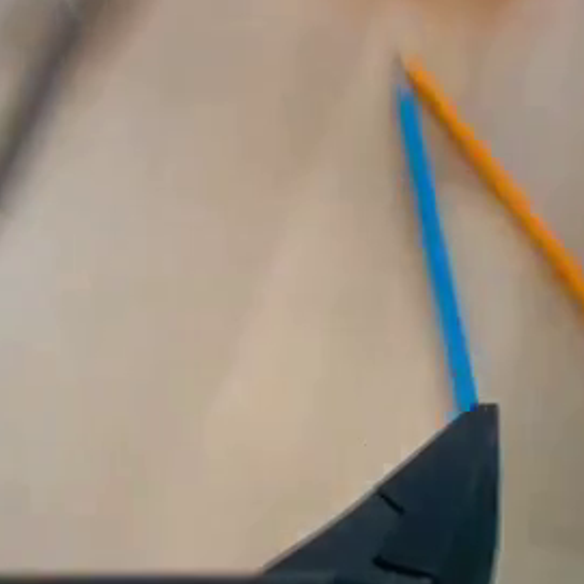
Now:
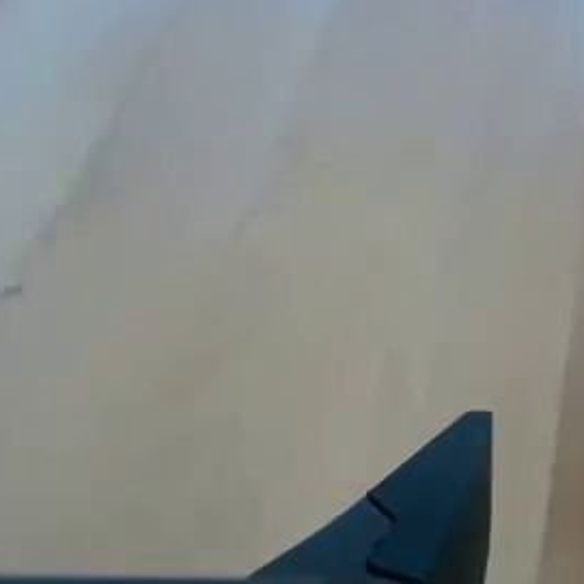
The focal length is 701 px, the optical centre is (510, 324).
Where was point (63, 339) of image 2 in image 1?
out of view
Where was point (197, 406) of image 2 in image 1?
out of view
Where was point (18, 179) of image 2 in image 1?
out of view
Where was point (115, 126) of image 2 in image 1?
out of view
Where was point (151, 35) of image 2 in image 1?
out of view
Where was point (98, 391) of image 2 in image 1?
out of view
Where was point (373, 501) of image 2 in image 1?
on the gripper
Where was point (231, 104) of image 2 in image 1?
out of view
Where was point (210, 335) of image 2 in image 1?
out of view
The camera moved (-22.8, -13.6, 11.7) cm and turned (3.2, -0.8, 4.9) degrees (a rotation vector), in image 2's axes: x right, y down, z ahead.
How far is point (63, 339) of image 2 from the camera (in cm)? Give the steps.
In image 1: out of view, so can't triangulate
Estimated depth ≈ 16.2 cm
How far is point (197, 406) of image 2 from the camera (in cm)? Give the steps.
In image 1: out of view, so can't triangulate
Estimated depth ≈ 16.0 cm
